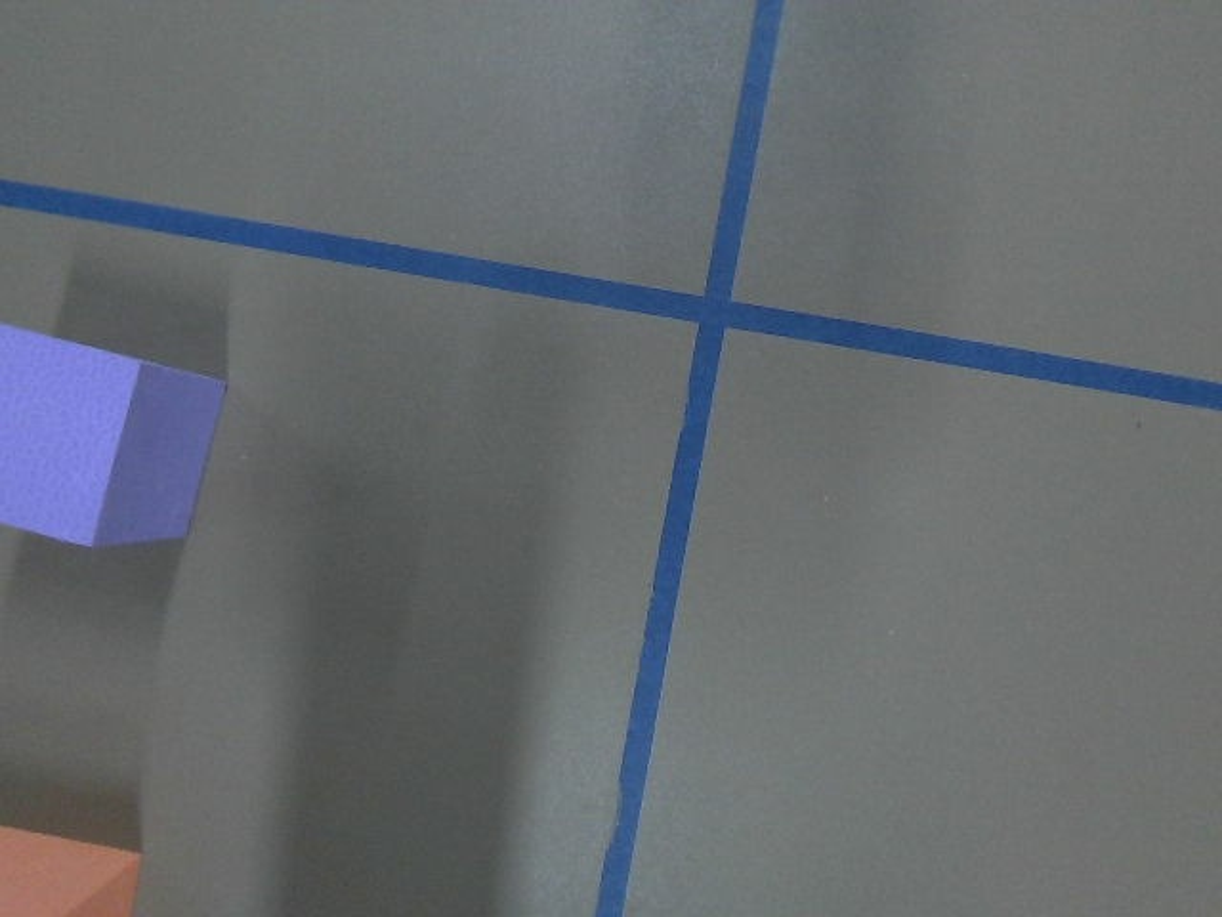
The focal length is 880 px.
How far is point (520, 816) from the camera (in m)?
0.330
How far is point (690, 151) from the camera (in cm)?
33.7
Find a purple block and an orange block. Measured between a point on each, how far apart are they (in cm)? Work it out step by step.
Purple block: at (104, 430), depth ≈ 27.4 cm
Orange block: at (52, 877), depth ≈ 30.4 cm
Offset across the image ≈ 15.8 cm
Depth offset = 30.4 - 27.4 = 3.0 cm
Distance = √(offset across the image² + depth offset²) = √(15.8² + 3.0²) = 16.1 cm
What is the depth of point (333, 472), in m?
0.334
